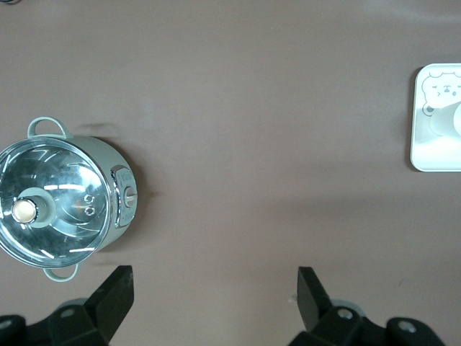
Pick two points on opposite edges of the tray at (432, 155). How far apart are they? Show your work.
Physical size ≈ 22.3 cm
Edges: (435, 63), (435, 171)
Size in pixels = 171 − 63 = 108 px
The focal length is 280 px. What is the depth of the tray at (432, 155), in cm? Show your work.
Depth = focal length × physical size ÷ size in pixels = 280 × 22.3 ÷ 108 = 57.8 cm
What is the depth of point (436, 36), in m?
0.57
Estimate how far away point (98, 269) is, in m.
0.66
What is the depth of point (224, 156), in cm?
61.3
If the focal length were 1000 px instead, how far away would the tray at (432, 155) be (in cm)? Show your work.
Depth = focal length × physical size ÷ size in pixels = 1000 × 22.3 ÷ 108 = 206.5 cm
